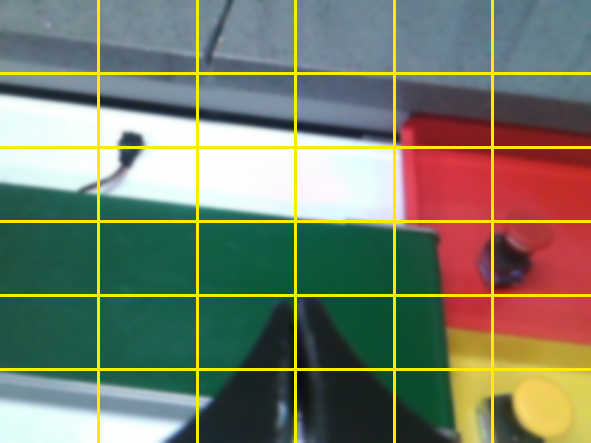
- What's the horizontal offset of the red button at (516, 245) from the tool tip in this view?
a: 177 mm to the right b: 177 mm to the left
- a
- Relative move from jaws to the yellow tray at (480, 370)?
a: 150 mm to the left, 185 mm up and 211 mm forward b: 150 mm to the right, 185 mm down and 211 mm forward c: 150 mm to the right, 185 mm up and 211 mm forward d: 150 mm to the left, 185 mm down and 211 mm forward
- b
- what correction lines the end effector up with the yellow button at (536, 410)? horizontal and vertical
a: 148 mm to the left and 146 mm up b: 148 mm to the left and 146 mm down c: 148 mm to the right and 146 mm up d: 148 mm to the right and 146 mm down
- d
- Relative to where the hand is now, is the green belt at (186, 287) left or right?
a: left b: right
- a
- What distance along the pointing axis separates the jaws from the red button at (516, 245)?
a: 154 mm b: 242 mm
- b
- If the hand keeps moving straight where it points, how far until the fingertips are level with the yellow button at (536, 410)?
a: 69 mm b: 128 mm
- b
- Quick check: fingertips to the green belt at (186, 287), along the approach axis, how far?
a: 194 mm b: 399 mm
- a
